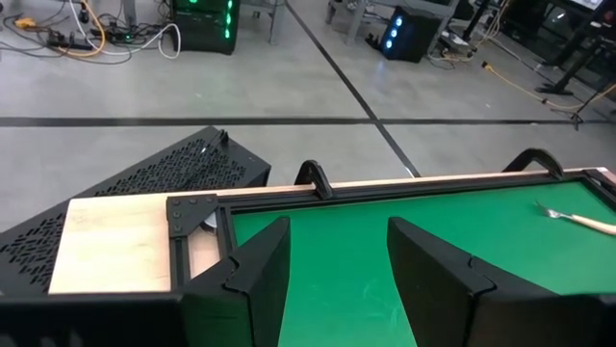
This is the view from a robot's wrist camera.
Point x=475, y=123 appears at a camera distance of 9.0 ft.
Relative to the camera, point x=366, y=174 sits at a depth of 6.1 ft.
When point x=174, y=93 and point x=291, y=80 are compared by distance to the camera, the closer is point x=174, y=93.
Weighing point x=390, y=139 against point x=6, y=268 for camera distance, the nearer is point x=6, y=268.
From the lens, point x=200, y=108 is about 6.3 ft away.
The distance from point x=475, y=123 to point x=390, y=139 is 3.5 ft.
